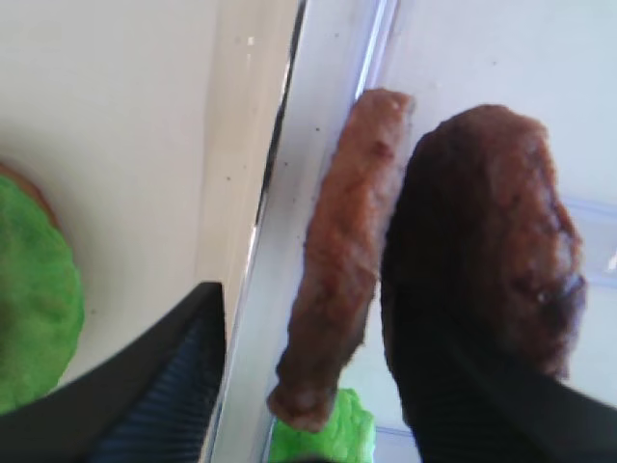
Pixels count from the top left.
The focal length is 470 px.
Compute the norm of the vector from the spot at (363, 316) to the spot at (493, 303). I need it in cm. Around 2.5 cm, point to point.
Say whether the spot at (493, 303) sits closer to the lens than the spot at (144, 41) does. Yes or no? yes
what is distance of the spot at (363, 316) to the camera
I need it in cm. The depth is 9.4 cm.
